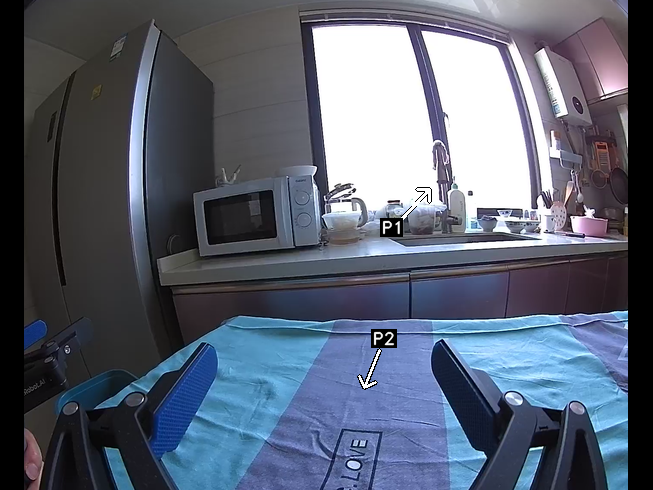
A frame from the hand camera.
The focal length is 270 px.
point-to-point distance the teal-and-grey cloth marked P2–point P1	1.251 meters
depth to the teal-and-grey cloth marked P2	0.273 meters
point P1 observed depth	1.318 meters
